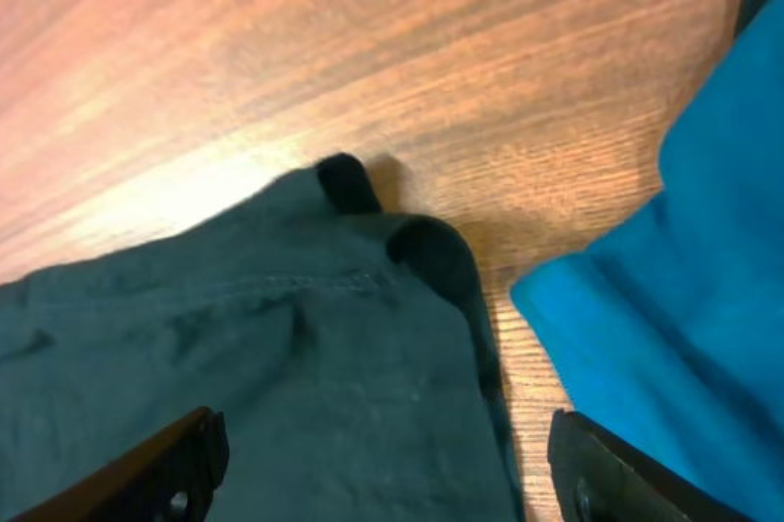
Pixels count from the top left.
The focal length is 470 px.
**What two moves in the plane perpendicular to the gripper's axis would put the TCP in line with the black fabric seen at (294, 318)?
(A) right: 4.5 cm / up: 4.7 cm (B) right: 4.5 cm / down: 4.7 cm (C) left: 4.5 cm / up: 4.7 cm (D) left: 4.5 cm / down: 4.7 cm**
D

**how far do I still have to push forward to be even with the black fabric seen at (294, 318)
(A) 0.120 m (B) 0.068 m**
A

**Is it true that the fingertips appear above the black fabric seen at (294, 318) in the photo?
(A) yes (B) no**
B

